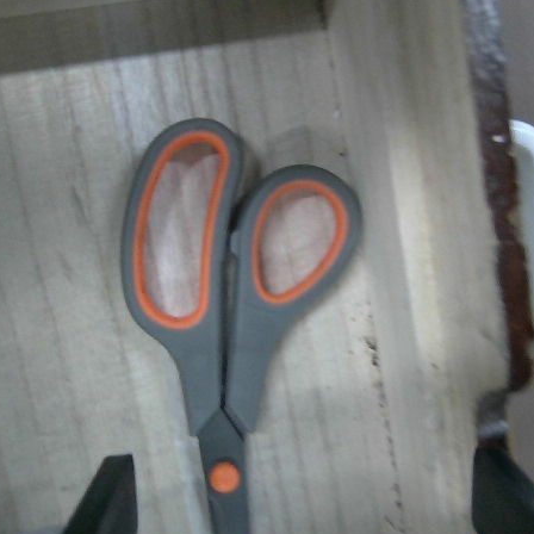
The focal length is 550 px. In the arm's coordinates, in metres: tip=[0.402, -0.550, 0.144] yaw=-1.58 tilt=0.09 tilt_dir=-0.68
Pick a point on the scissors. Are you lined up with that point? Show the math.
Scissors: at (221, 345)
Going straight down, the gripper lands at: (286, 421)
Error right in the picture ≈ -0.022 m
Error up in the picture ≈ 0.030 m
Picture right, in the arm's axes = (cos(yaw), sin(yaw)) = (cos(-1.58), sin(-1.58)) = (-0.009, -1.000)
Picture up, in the arm's axes = (-sin(yaw), cos(yaw)) = (1.000, -0.009)
Move = error right × picture right + error up × picture up = -0.022 × (-0.009, -1.000) + 0.030 × (1.000, -0.009) = (0.030, 0.022) m
Target = tip + move = (0.402, -0.550) + (0.030, 0.022) = (0.432, -0.528) m
Length of the move = √(0.030² + 0.022²) = 0.037 m
Lined up (within 0.02 m)? 0.037 ≥ 0.02, so no
